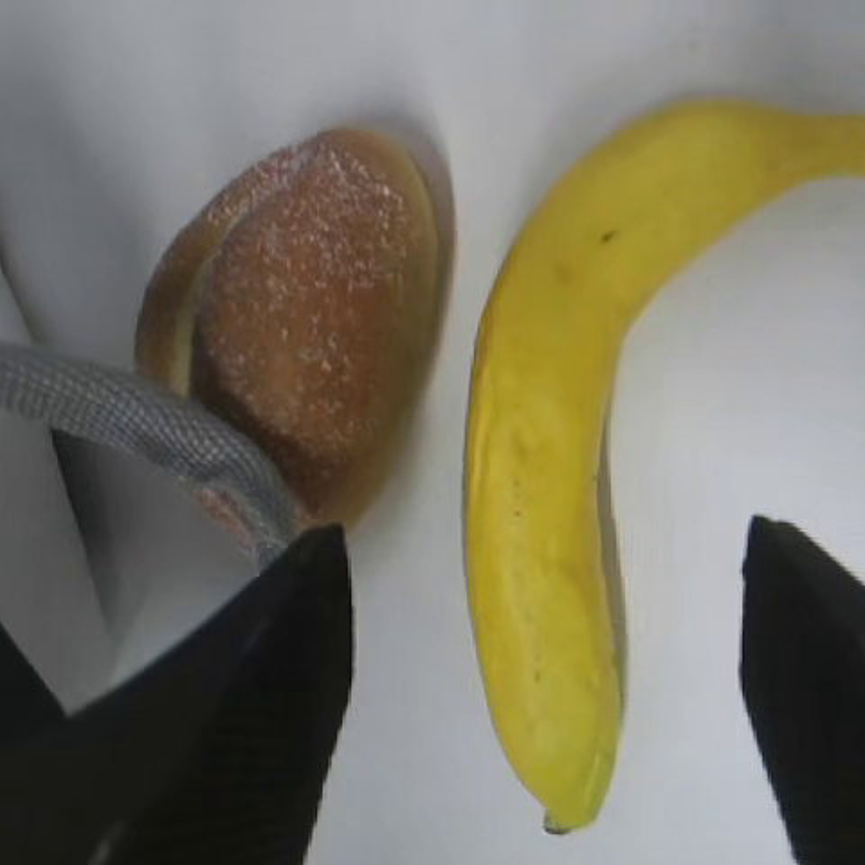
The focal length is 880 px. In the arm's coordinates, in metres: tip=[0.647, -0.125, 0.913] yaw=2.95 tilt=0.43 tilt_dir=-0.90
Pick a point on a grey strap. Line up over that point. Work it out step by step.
Grey strap: at (118, 409)
Going straight down, the gripper lands at: (689, 427)
Offset right in the picture: about -0.105 m
Offset up in the picture: about 0.013 m
Picture right, in the arm's axes = (cos(yaw), sin(yaw)) = (cos(2.95), sin(2.95)) = (-0.982, 0.190)
Picture up, in the arm's axes = (-sin(yaw), cos(yaw)) = (-0.190, -0.982)
Move = offset right * picture right + offset up * picture up = -0.105 * (-0.982, 0.190) + 0.013 * (-0.190, -0.982) = (0.101, -0.033) m
New position = tip + move = (0.647, -0.125) + (0.101, -0.033) = (0.748, -0.158) m
Distance to move = sqrt(0.101^2 + (-0.033)^2) = 0.106 m
Lined up already (within 0.02 m)? 0.106 >= 0.02, so no
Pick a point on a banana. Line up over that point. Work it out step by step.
Banana: at (633, 211)
Going straight down, the gripper lands at: (689, 427)
Offset right in the picture: about -0.010 m
Offset up in the picture: about 0.055 m
Picture right, in the arm's axes = (cos(yaw), sin(yaw)) = (cos(2.95), sin(2.95)) = (-0.982, 0.190)
Picture up, in the arm's axes = (-sin(yaw), cos(yaw)) = (-0.190, -0.982)
Move = offset right * picture right + offset up * picture up = -0.010 * (-0.982, 0.190) + 0.055 * (-0.190, -0.982) = (-0.001, -0.056) m
New position = tip + move = (0.647, -0.125) + (-0.001, -0.056) = (0.646, -0.181) m
Distance to move = sqrt((-0.001)^2 + (-0.056)^2) = 0.056 m
Lined up already (within 0.02 m)? 0.056 >= 0.02, so no
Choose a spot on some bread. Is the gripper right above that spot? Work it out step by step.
Bread: at (289, 314)
Going straight down, the gripper lands at: (689, 427)
Offset right in the picture: about -0.083 m
Offset up in the picture: about 0.032 m
Picture right, in the arm's axes = (cos(yaw), sin(yaw)) = (cos(2.95), sin(2.95)) = (-0.982, 0.190)
Picture up, in the arm's axes = (-sin(yaw), cos(yaw)) = (-0.190, -0.982)
Move = offset right * picture right + offset up * picture up = -0.083 * (-0.982, 0.190) + 0.032 * (-0.190, -0.982) = (0.075, -0.047) m
New position = tip + move = (0.647, -0.125) + (0.075, -0.047) = (0.722, -0.172) m
Distance to move = sqrt(0.075^2 + (-0.047)^2) = 0.089 m
Lined up (within 0.02 m)? 0.089 >= 0.02, so no
